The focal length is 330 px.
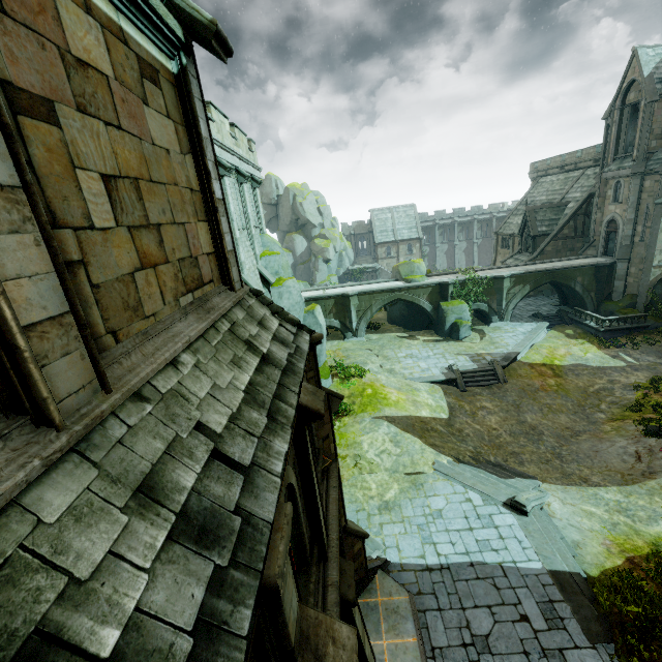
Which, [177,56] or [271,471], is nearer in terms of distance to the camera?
[271,471]

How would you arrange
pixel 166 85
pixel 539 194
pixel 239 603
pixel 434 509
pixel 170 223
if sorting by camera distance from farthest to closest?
pixel 539 194 → pixel 434 509 → pixel 166 85 → pixel 170 223 → pixel 239 603

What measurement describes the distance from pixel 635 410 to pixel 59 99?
90.2 ft

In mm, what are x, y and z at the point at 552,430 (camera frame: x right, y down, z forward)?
(12851, 5782, 19172)

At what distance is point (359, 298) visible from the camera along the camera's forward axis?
105 feet

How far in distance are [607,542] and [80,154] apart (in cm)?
1818

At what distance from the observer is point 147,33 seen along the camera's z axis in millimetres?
4336

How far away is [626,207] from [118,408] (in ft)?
132

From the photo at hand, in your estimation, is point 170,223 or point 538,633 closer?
point 170,223

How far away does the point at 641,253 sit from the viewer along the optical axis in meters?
29.3

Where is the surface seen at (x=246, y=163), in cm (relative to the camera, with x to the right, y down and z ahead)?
(-484, -960, 1902)

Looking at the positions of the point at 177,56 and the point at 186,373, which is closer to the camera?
the point at 186,373

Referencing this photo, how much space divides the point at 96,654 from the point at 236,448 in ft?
5.87

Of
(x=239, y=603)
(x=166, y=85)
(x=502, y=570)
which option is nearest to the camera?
(x=239, y=603)

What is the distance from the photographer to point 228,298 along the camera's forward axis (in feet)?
19.2

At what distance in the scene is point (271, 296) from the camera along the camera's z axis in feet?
63.8

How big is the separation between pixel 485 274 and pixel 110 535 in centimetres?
3422

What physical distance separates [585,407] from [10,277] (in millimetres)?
27165

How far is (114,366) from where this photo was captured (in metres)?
3.02

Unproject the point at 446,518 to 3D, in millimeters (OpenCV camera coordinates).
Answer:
(4633, 7542, 13297)

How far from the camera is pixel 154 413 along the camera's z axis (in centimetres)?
297

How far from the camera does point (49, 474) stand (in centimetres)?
204

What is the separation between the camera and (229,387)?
13.4 ft
